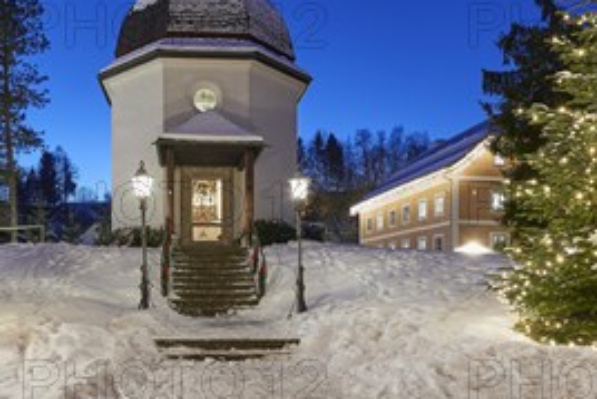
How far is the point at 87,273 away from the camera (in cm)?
1433

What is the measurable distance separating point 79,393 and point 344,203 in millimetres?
51028

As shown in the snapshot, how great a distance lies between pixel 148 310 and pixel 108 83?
13.6 meters

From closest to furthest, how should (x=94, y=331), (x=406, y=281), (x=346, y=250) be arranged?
(x=94, y=331), (x=406, y=281), (x=346, y=250)

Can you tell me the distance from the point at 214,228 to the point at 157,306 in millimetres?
8158

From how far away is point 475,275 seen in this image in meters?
14.5

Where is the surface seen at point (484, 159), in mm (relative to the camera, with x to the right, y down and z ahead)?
(9962, -1930, 30568)

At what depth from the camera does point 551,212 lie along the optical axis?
930cm

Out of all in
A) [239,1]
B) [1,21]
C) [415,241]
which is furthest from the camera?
[415,241]

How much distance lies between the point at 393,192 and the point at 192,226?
63.2 feet

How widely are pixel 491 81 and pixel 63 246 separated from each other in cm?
1577

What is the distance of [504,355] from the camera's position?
7.79 m

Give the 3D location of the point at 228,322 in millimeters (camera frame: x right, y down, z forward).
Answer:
(-1610, 2766, 11226)

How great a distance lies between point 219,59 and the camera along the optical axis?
20.5 meters

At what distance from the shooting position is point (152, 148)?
65.8 feet

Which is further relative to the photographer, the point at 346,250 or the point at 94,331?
the point at 346,250

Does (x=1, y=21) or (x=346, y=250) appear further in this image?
(x=1, y=21)

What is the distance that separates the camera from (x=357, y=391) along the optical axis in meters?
7.34

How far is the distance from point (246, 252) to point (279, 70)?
9.16 metres

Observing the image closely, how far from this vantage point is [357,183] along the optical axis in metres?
80.0

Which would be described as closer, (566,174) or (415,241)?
(566,174)

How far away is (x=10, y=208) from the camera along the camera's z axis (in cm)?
2842

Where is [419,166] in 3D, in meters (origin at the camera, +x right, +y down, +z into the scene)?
(8.27, -2.05, 38.73)
